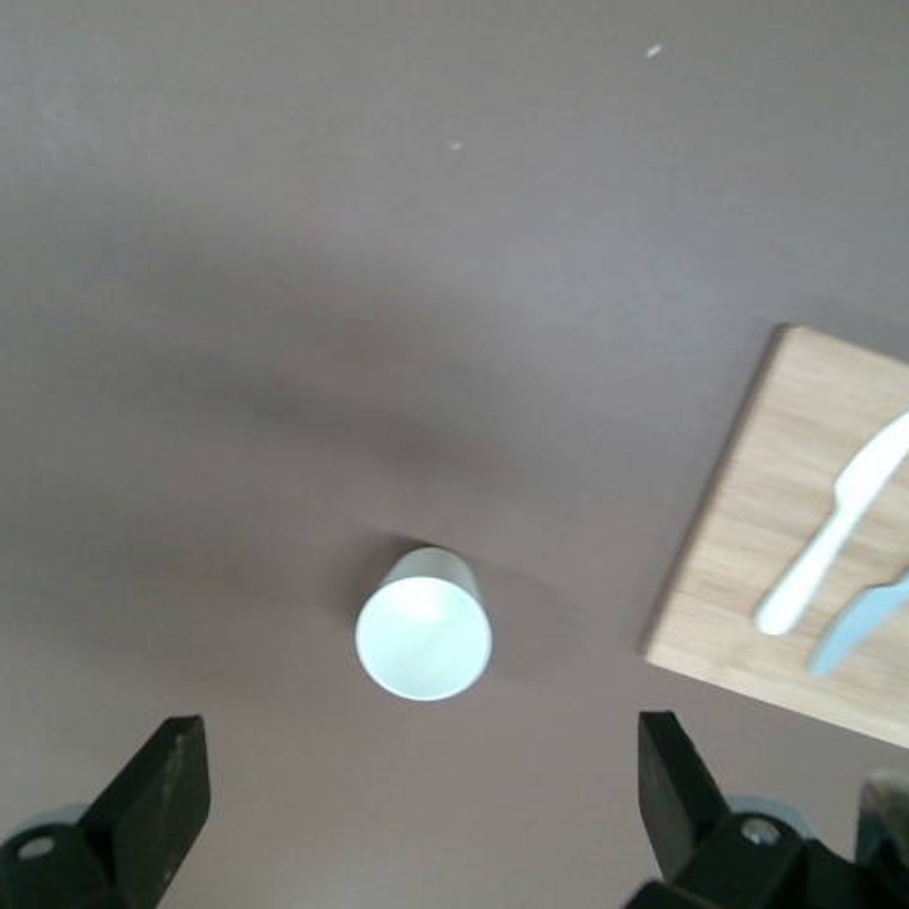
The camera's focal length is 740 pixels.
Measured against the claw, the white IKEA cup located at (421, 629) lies left.
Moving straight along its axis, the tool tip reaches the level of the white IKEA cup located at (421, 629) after 32.0cm.
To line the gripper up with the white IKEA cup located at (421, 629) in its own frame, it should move 1.9cm left and 9.3cm down.
